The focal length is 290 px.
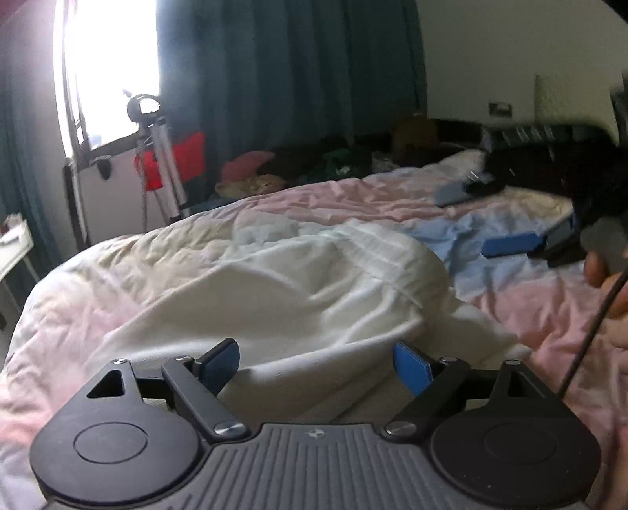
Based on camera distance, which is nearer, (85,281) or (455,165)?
(85,281)

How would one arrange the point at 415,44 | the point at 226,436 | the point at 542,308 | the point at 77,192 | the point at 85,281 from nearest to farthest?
1. the point at 226,436
2. the point at 542,308
3. the point at 85,281
4. the point at 77,192
5. the point at 415,44

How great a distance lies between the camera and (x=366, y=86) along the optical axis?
1.66 metres

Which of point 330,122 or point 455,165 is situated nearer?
point 455,165

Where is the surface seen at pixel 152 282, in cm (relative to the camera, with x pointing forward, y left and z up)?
(43.9, 27.7, -1.5)

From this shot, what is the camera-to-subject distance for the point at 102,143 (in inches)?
52.85

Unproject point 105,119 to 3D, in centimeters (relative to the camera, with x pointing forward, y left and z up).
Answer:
(127.5, 130.9, 95.2)

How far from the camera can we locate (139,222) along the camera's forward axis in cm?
151.0

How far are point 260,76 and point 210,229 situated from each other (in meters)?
1.32

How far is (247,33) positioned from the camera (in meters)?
1.23

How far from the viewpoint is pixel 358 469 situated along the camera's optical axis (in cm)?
4.9

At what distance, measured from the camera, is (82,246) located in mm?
813

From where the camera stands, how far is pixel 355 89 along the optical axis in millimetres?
1637

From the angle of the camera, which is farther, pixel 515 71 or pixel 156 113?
pixel 515 71

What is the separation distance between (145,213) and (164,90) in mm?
743

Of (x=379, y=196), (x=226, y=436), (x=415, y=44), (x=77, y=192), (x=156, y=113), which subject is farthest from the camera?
(x=415, y=44)

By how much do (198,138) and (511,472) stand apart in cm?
139.1

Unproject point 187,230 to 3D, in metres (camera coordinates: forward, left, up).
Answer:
(0.575, 0.276, 0.091)

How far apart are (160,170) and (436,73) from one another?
199.1 centimetres

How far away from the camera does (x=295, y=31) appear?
131.6cm

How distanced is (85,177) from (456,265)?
1.90 m

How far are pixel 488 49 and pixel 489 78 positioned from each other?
0.21 metres

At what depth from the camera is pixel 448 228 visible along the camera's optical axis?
48.8 centimetres
